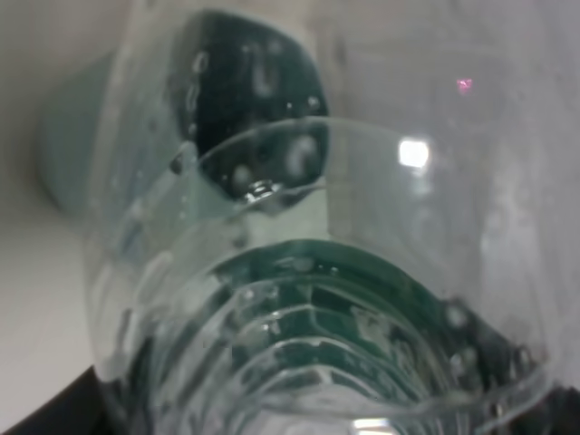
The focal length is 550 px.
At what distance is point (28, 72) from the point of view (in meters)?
0.19

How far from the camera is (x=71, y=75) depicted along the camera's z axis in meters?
0.21

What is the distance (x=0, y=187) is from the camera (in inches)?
7.34

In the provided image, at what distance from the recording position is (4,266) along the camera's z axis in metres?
0.18

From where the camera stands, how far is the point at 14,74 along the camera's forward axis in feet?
0.62

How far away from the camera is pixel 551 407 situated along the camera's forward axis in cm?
9.2

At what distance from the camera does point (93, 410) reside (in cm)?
9.4

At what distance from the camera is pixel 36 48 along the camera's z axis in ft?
0.64
